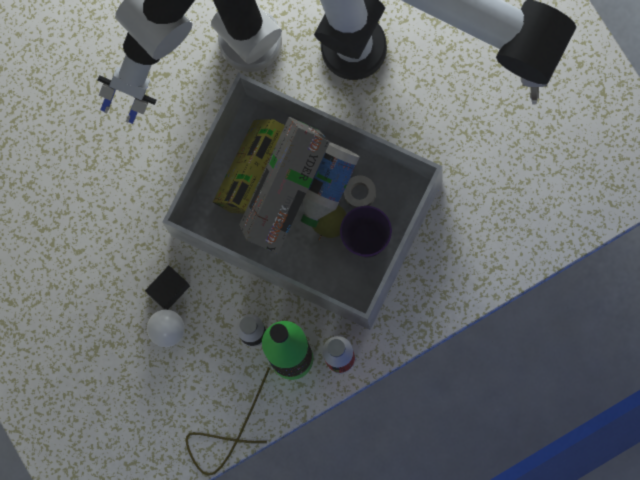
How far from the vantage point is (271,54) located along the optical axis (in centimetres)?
397.0

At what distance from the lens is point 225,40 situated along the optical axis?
3.918 meters

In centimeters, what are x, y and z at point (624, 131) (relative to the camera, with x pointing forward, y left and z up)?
(393.8, -54.8, 19.5)

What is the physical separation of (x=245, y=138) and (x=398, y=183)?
0.944 ft

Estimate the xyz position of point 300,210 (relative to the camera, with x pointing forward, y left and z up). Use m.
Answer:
(3.943, 0.035, 0.053)

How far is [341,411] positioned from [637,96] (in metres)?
0.966

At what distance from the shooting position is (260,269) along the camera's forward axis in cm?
381.7

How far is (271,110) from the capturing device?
156.79 inches

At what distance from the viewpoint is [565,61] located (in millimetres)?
3970

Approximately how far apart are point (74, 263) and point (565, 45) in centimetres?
105.4

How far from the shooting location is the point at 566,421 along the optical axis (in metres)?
4.447

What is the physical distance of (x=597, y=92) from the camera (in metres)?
3.955

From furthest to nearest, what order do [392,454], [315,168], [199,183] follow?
[392,454] > [199,183] > [315,168]

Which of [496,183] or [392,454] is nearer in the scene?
[496,183]

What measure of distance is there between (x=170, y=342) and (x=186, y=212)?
0.248m

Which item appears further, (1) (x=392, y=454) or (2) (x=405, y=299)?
(1) (x=392, y=454)

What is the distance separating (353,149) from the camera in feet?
12.988

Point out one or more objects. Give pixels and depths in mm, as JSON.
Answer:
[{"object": "ball", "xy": [165, 328], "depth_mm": 3851}, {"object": "box", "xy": [167, 288], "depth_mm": 3890}]
